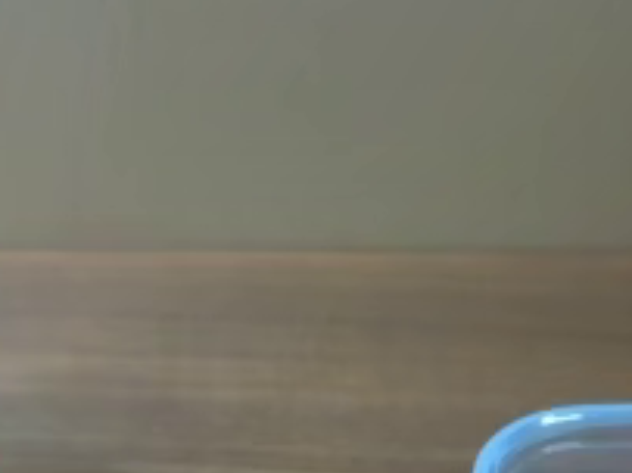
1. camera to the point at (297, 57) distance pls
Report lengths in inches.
Approximately 23.8 inches.
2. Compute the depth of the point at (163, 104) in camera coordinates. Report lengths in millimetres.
I'd say 631 millimetres.
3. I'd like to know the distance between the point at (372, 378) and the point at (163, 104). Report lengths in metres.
Roughly 0.234 metres in a straight line.
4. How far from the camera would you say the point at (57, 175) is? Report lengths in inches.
Roughly 26.1 inches from the viewpoint.
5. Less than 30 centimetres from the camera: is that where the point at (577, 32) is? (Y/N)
N
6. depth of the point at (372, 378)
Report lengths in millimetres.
The point at (372, 378) sits about 500 millimetres away.
